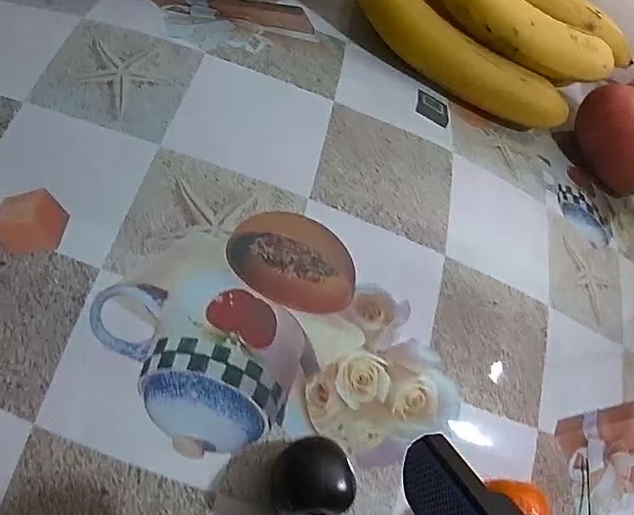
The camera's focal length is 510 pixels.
What's the camera's distance to the dark plum at (x=314, y=479)?
Options: 235 mm | 148 mm
Answer: 148 mm
Check if pixel (x=252, y=499) is closer to camera than the bench at (x=247, y=135).
Options: Yes | No
Answer: Yes
What's the camera's distance to pixel (x=275, y=154)?
Options: 133 mm | 220 mm
Answer: 220 mm
am i right that pixel (x=545, y=229) is further from camera than pixel (x=461, y=503)
Options: Yes | No
Answer: Yes
Could you estimate how far pixel (x=339, y=80) is from the camera?
Options: 257 mm | 144 mm
Answer: 257 mm
